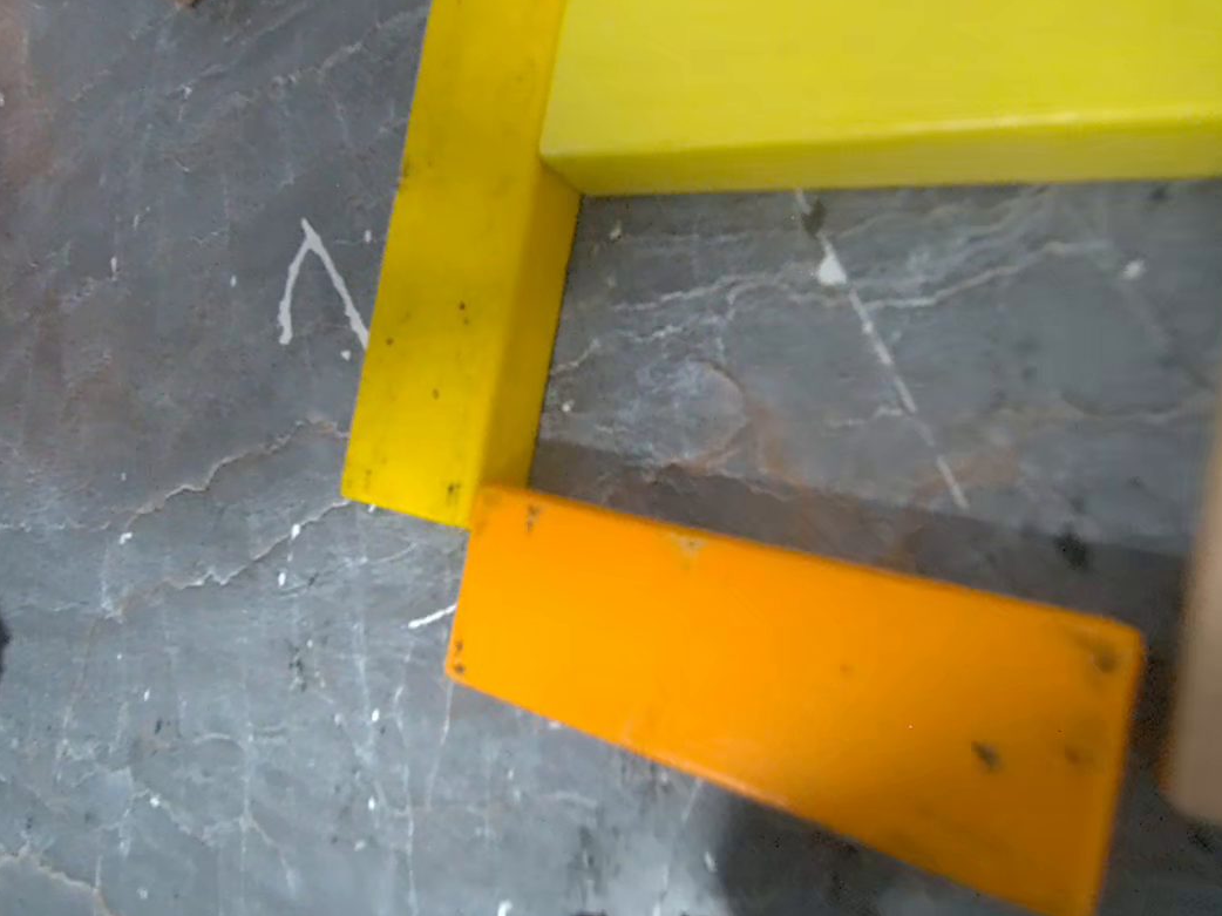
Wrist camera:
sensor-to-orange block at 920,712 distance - 85mm
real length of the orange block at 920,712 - 85mm
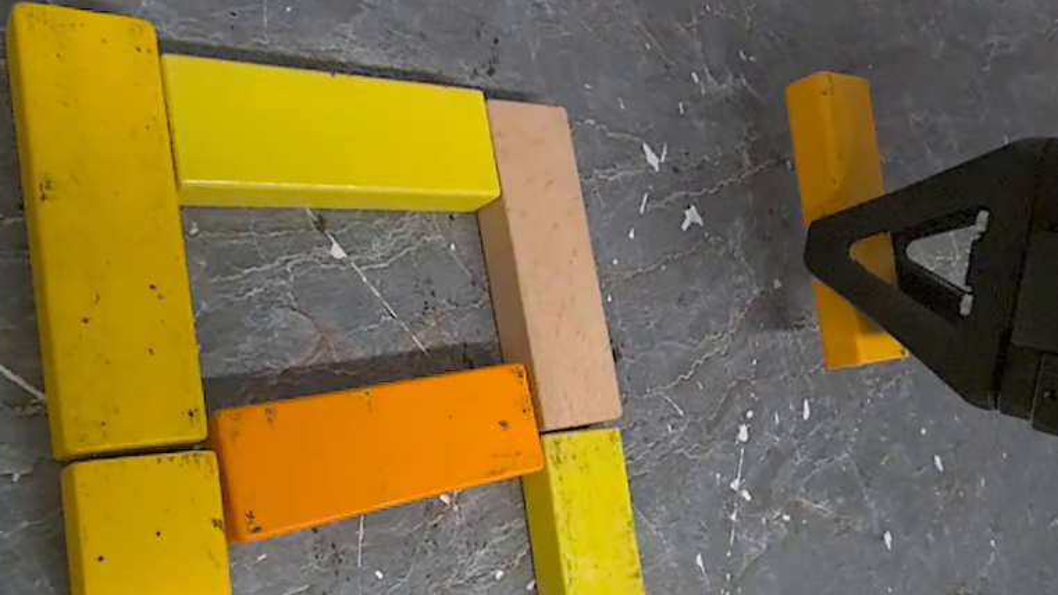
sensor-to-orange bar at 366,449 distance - 224mm
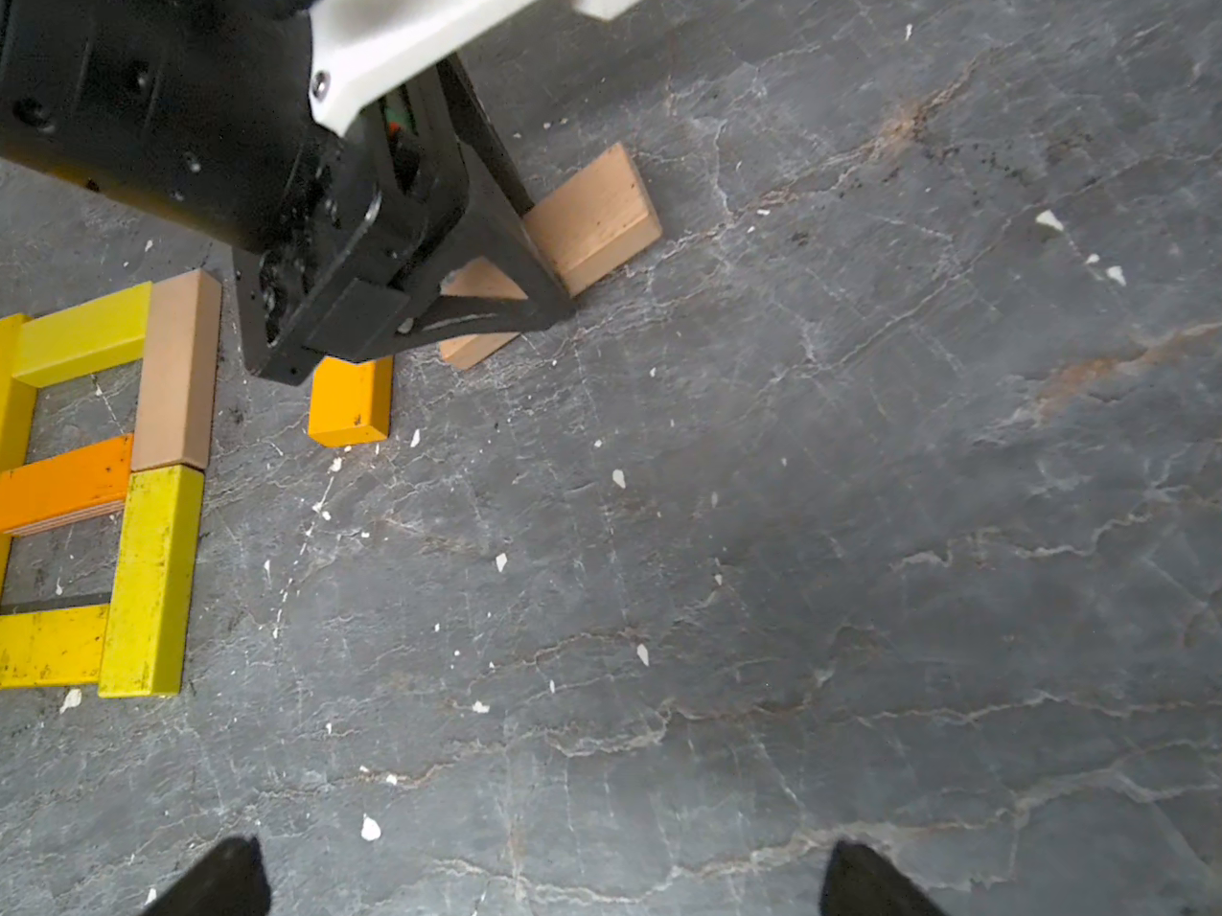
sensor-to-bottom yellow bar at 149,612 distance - 263mm
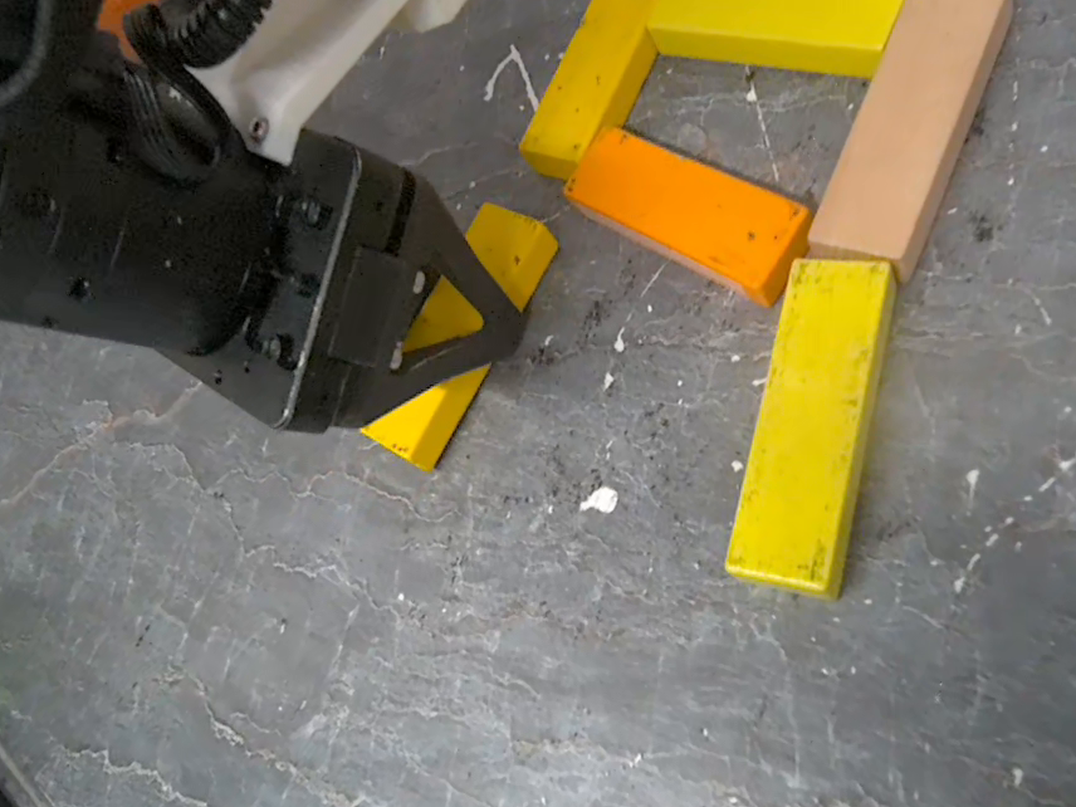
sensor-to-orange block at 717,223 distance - 268mm
